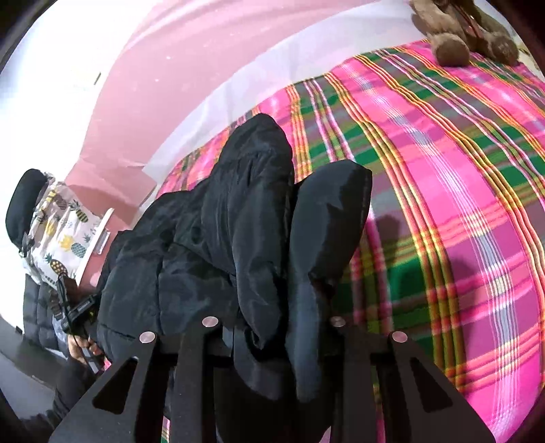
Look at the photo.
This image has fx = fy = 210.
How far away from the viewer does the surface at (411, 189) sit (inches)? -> 7.9 in.
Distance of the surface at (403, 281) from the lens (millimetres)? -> 161 mm.
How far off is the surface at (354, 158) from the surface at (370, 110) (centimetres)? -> 14.7 cm.
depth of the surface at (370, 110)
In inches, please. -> 12.9 in.
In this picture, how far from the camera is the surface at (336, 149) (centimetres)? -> 32.4 cm.
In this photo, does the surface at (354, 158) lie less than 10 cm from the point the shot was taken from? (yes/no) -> No.
